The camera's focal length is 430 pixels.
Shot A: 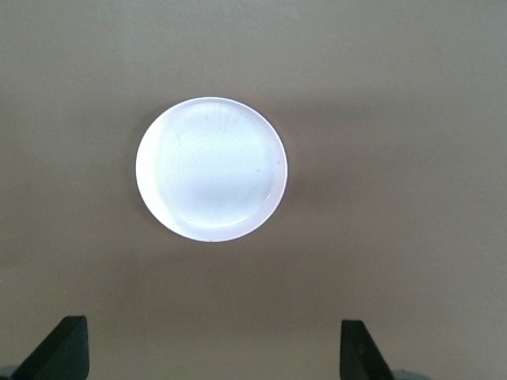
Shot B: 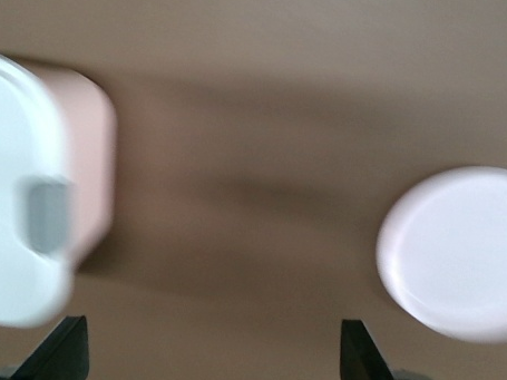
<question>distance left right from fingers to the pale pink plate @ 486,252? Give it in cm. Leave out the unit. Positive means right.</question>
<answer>26.3</answer>
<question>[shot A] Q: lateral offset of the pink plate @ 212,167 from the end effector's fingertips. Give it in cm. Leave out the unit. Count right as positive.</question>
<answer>-2.9</answer>
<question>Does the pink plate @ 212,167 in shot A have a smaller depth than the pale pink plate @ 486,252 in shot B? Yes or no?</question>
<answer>no</answer>
